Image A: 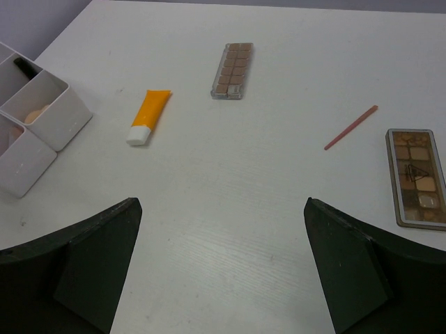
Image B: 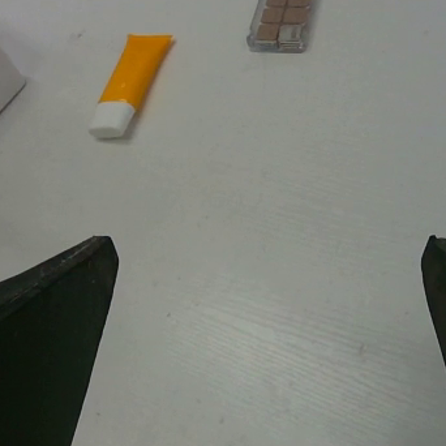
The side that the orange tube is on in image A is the left.
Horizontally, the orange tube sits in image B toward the left.
